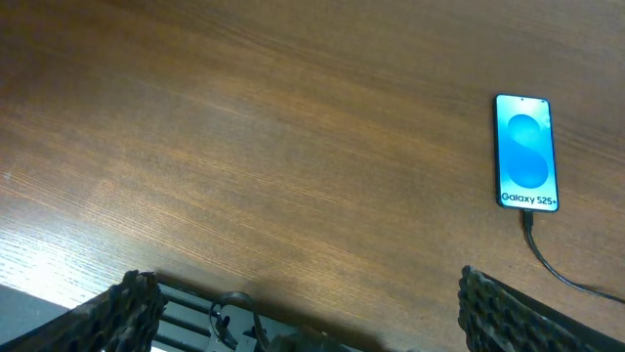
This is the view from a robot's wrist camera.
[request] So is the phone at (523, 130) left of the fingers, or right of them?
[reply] Right
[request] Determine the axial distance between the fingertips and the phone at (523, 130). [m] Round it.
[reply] 0.34 metres
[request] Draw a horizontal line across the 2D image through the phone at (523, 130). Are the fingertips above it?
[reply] No
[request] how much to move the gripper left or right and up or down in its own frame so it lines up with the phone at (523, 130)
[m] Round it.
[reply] Right by 0.28 metres, down by 0.06 metres
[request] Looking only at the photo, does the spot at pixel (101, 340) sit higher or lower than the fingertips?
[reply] Lower
